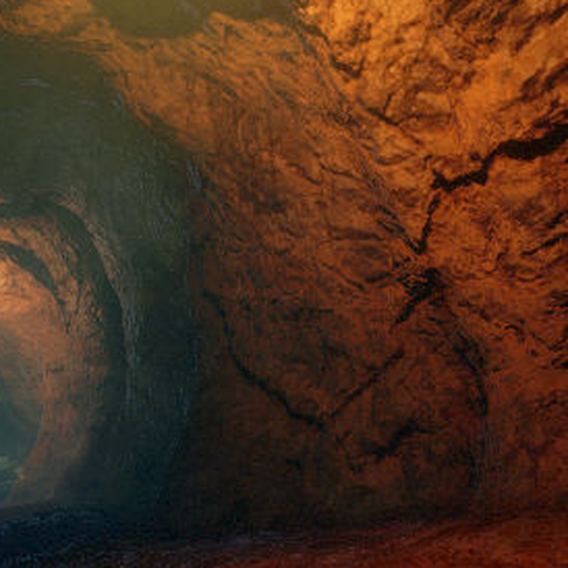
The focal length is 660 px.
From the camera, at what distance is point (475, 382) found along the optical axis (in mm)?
4921

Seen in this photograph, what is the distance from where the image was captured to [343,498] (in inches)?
203

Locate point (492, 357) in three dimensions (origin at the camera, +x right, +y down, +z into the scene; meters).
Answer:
(1.44, 0.51, 4.45)

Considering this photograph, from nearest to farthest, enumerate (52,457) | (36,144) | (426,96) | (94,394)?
(426,96), (36,144), (94,394), (52,457)

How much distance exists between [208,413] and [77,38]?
11.9 ft

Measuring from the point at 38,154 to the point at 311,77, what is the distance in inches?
202

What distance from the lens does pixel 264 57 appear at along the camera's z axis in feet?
18.2

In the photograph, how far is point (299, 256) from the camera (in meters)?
6.12

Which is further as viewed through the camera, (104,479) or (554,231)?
(104,479)

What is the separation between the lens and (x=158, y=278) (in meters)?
8.94

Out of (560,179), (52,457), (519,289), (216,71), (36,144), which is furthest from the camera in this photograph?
(52,457)

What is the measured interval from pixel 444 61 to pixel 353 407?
109 inches

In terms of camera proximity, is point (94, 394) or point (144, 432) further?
point (94, 394)

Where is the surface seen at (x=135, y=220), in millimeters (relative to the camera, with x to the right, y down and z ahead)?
(-1954, -820, 9087)

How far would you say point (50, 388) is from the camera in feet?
41.8

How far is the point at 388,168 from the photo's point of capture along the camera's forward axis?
479cm

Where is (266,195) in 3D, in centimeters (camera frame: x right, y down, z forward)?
(-14, -80, 622)

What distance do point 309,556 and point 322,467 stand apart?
1.59 metres

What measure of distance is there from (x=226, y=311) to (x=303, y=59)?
276 cm

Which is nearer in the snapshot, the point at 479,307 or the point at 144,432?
the point at 479,307

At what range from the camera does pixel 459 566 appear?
9.50 ft

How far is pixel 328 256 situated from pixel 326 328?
68 centimetres

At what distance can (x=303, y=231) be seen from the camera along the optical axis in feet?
19.5
